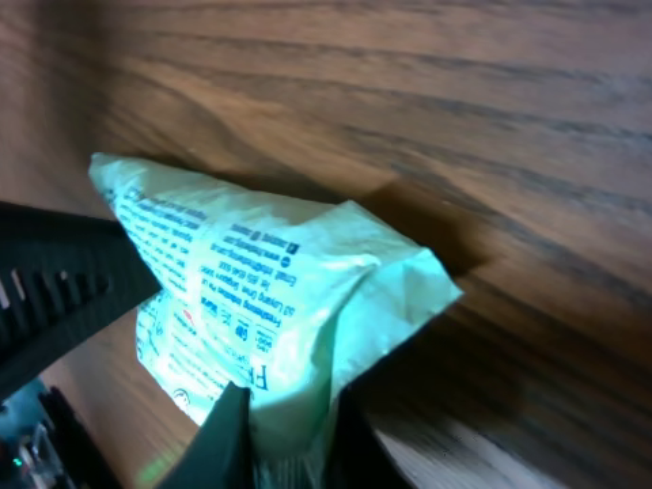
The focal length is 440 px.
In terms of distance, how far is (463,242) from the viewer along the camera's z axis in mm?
76

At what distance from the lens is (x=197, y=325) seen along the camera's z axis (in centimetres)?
10.3

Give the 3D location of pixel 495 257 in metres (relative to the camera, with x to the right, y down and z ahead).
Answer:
(0.027, 0.002, 0.073)

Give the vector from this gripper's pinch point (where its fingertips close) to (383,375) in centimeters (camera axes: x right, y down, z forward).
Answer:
(1.9, -0.5, 0.4)

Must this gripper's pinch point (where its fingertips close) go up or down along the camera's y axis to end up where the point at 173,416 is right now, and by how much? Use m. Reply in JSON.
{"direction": "down", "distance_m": 0.047}

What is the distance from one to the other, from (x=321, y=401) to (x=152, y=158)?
0.10m

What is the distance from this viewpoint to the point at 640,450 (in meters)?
0.07

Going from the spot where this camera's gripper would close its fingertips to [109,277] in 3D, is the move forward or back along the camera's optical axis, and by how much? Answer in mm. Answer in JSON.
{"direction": "forward", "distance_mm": 29}

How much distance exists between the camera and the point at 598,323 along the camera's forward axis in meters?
0.07

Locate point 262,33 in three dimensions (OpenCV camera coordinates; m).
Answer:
(-0.013, -0.044, 0.090)

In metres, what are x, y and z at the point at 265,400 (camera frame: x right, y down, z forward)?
(-0.011, 0.029, 0.081)

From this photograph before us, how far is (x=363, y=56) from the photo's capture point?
0.251 ft

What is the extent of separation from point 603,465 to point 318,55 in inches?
3.33

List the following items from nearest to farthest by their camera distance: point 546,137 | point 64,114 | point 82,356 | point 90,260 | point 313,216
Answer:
point 546,137 → point 313,216 → point 90,260 → point 64,114 → point 82,356

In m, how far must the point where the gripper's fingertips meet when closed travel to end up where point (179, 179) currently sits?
0.07

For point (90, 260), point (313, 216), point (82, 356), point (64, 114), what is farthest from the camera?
point (82, 356)

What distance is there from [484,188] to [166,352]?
105 millimetres

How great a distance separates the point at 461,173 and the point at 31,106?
0.21 m

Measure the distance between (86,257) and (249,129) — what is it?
58 millimetres

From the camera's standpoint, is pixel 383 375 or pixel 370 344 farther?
pixel 383 375

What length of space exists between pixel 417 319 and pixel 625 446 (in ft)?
0.12

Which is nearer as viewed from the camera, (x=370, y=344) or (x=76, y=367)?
(x=370, y=344)

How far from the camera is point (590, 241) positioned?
0.06 metres

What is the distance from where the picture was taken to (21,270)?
107 millimetres

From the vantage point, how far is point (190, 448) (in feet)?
0.21

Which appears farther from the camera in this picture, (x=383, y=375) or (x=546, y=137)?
(x=383, y=375)

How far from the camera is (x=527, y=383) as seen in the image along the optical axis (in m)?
0.08
